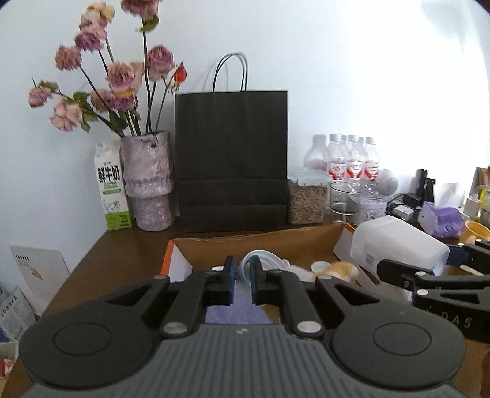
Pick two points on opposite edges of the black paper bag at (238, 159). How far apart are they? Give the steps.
Actual size ≈ 25.5 cm
Endpoints: (174, 160), (287, 159)
Size in the image = √((287 − 174)² + (160 − 159)²) = 113 px
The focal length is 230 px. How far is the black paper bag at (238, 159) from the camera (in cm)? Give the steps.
Depth = focal length × actual size ÷ size in the image = 230 × 25.5 ÷ 113 = 51.9 cm
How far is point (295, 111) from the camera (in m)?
0.571
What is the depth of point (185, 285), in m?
0.087
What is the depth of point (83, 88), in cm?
49.5
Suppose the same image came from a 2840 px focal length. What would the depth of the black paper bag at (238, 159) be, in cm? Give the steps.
Depth = focal length × actual size ÷ size in the image = 2840 × 25.5 ÷ 113 = 640.9 cm
